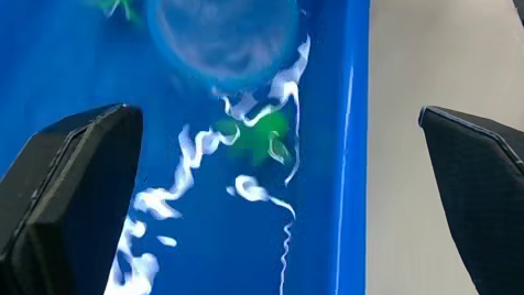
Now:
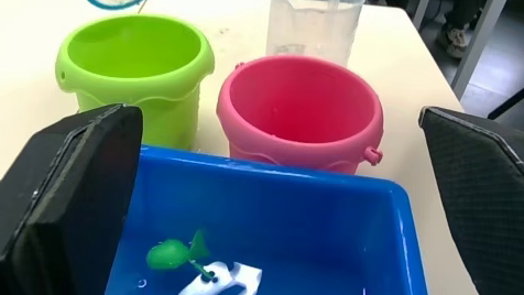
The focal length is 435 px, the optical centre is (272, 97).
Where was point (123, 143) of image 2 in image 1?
on the gripper
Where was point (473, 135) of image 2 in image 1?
on the gripper
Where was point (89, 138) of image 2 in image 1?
on the gripper
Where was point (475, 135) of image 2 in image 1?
on the gripper
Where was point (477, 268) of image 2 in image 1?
on the gripper
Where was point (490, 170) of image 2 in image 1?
on the gripper
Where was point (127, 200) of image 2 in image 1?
on the gripper
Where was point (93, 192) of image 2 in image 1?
on the gripper
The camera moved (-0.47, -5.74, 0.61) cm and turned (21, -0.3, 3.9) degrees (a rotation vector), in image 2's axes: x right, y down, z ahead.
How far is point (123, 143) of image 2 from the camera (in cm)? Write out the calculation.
Match in image 1: it moves with the camera, so can't triangulate
Depth ≈ 8.3 cm
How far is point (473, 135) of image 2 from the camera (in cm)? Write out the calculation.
Match in image 1: it moves with the camera, so can't triangulate
Depth ≈ 7.7 cm
